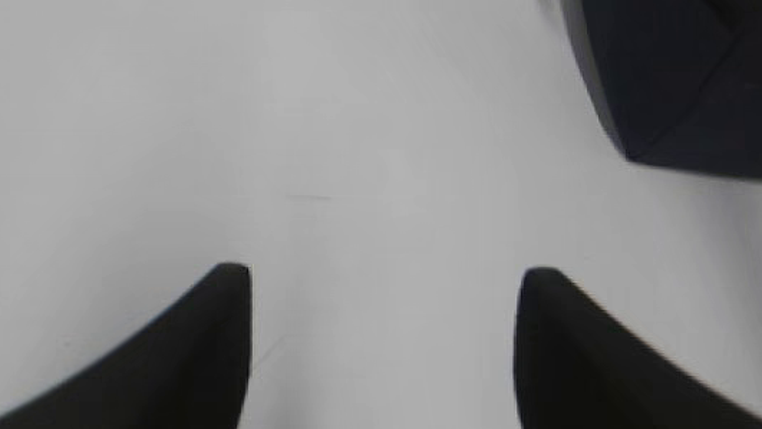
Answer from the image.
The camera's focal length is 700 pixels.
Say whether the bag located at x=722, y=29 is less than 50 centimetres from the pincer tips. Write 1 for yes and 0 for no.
1
